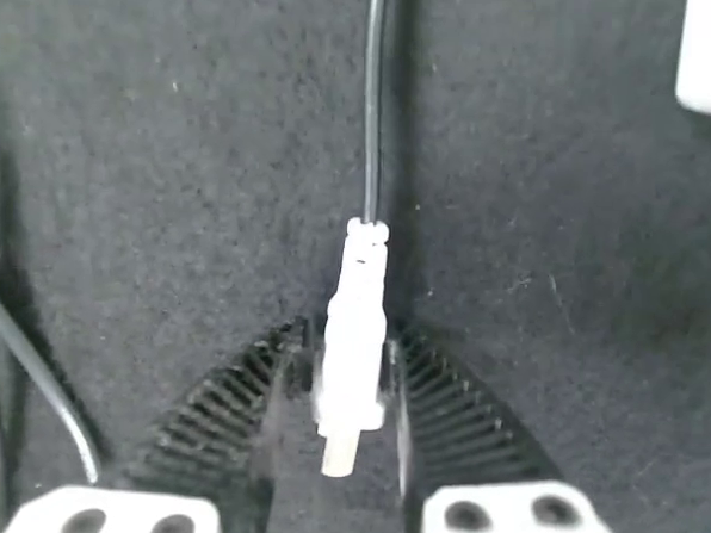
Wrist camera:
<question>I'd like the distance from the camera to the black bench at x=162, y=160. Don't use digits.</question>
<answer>one hundred twelve millimetres</answer>
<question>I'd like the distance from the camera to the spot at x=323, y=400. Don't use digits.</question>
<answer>one hundred twenty millimetres</answer>
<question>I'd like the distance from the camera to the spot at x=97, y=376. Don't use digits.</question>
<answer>one hundred thirty-four millimetres</answer>
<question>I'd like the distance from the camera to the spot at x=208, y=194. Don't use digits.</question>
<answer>one hundred fourteen millimetres</answer>
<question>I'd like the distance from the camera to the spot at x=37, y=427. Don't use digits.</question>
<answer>one hundred forty-one millimetres</answer>
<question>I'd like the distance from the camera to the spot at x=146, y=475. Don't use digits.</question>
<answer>eighty-four millimetres</answer>
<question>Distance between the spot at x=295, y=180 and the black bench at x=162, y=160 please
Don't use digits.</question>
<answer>twenty-eight millimetres</answer>
